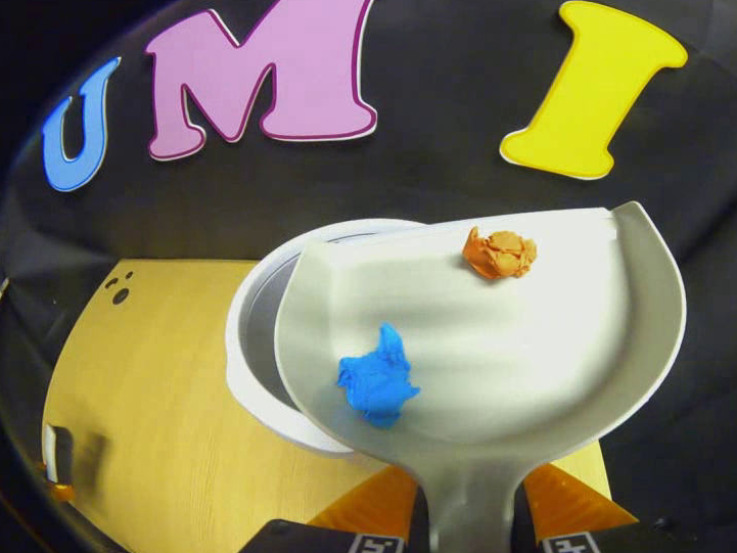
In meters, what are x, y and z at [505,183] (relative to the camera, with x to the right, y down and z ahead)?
(0.174, -0.147, 0.395)

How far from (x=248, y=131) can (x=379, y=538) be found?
461 millimetres

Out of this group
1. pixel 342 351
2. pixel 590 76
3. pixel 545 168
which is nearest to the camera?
pixel 342 351

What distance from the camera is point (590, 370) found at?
115mm

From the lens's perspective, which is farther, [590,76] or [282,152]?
[282,152]

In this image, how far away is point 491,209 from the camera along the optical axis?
437 mm

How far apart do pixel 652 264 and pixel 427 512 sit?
151 millimetres

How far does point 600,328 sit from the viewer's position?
0.405 feet

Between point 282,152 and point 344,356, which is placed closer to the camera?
point 344,356

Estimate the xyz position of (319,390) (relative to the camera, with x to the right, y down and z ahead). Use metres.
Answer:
(-0.027, 0.061, 0.149)

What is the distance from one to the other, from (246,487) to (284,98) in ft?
1.786

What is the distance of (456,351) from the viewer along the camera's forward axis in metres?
0.150

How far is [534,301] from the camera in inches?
5.75

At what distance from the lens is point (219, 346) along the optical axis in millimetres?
517

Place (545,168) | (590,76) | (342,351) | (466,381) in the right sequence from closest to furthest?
(466,381), (342,351), (590,76), (545,168)

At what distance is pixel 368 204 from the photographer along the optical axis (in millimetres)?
470

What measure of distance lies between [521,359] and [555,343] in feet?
0.061

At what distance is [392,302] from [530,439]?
0.351 ft

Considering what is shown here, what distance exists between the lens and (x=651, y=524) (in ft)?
0.109

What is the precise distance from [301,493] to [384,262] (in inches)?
14.14

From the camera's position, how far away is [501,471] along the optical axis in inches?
3.59

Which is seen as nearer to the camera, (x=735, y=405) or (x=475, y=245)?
(x=475, y=245)

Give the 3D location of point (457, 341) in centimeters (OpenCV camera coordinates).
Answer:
(4.3, 3.6, 15.2)
